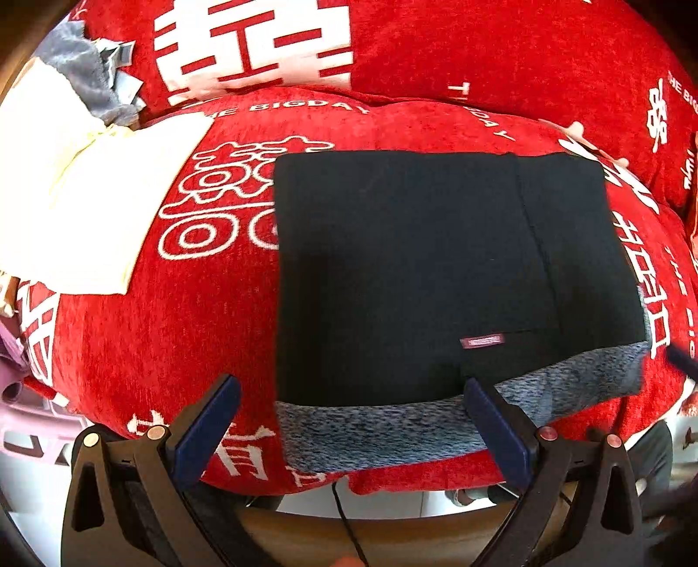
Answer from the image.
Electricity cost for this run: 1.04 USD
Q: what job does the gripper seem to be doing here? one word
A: Folding
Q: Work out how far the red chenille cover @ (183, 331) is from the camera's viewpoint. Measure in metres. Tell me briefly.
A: It's about 0.180 m away.
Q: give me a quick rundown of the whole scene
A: A black item with a heathered blue-grey band and a small reddish label lies in front of a two-jaw gripper. It's on a red seat printed with white characters and English lettering. A pale yellow piece and a grey bundle sit off to the left, with some pink plastic below them.
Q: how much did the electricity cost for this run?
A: The electricity cost 1.04 USD.
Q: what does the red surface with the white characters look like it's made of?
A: It looks like a soft, plush fabric.
